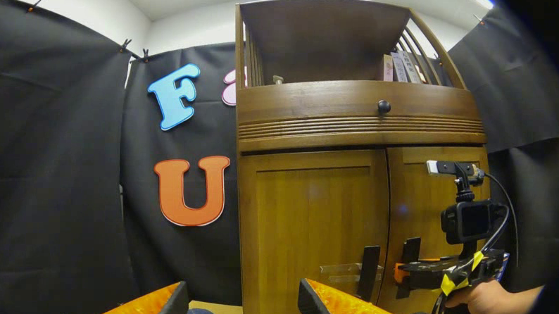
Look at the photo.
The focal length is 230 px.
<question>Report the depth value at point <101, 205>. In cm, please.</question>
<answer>60.4 centimeters</answer>
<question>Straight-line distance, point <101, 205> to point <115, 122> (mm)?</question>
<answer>400 millimeters</answer>
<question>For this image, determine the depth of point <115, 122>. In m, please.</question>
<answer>0.746 meters</answer>
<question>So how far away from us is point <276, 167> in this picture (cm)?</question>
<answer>39.9 centimeters</answer>
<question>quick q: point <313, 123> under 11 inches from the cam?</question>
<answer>no</answer>
